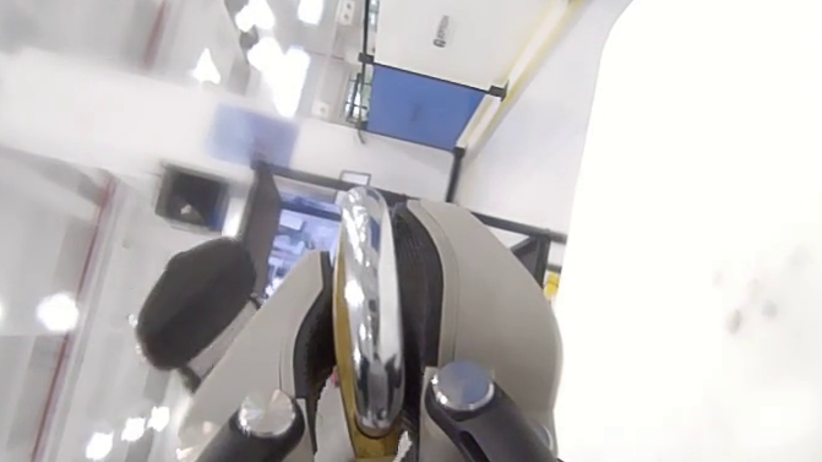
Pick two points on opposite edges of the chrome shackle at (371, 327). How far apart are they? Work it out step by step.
Real size: about 1.2 cm
Edge pixels: (334, 330), (402, 325)
Size in the image = sqrt((402 - 334)^2 + (330 - 325)^2) = 68 px
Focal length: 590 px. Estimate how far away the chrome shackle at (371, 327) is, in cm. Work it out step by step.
Distance = focal length * real size / size in the image = 590 * 1.2 / 68 = 10.4 cm
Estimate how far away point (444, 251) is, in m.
0.11
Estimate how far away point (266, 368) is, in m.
0.10
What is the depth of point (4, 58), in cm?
301.2
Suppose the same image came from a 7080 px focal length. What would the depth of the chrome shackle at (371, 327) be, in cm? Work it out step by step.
Distance = focal length * real size / size in the image = 7080 * 1.2 / 68 = 124.9 cm
